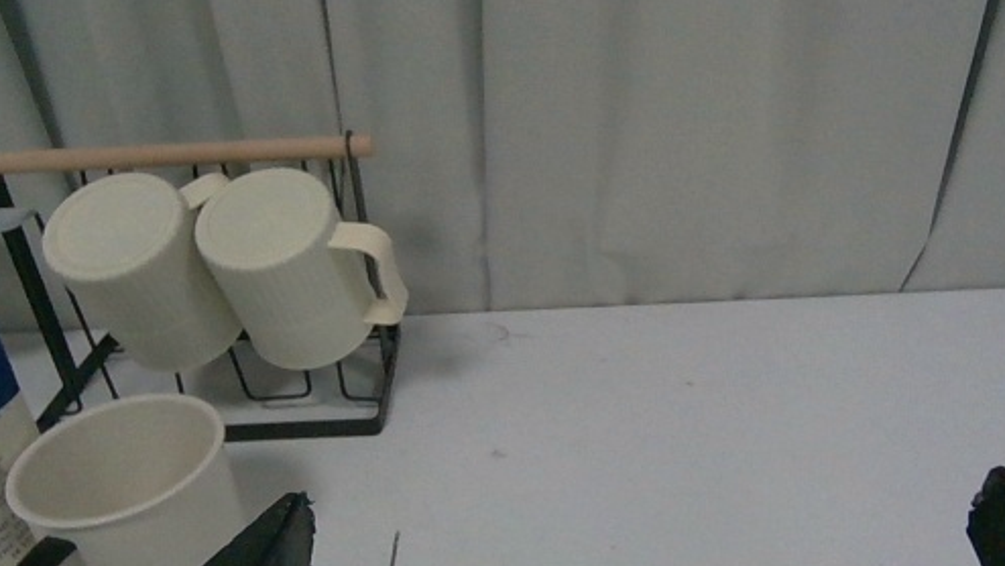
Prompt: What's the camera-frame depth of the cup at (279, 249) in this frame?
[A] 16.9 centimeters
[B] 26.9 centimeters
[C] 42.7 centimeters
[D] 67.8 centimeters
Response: C

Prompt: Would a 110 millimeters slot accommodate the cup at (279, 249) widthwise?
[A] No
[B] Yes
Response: B

